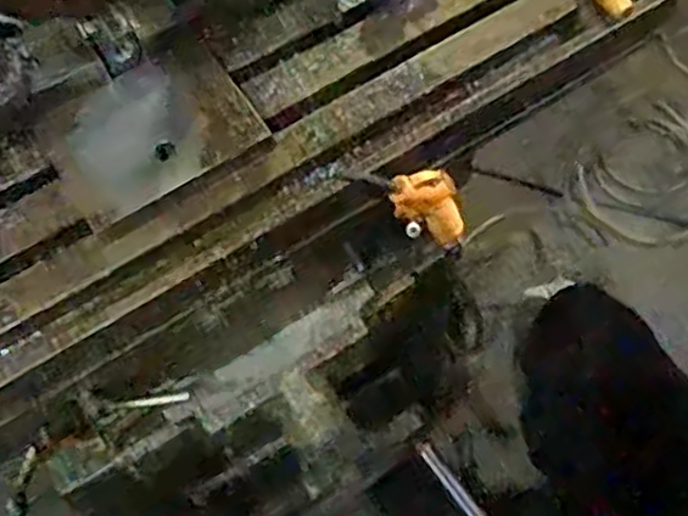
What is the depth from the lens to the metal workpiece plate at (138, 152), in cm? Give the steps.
Opposite edges: (60, 189), (242, 92)
True size across the view: about 13.7 cm
Size in pixels = sqrt((242 - 60)^2 + (189 - 92)^2) = 206 px
Focal length: about 780 px
Distance = focal length * true size / size in pixels = 780 * 13.7 / 206 = 51.9 cm
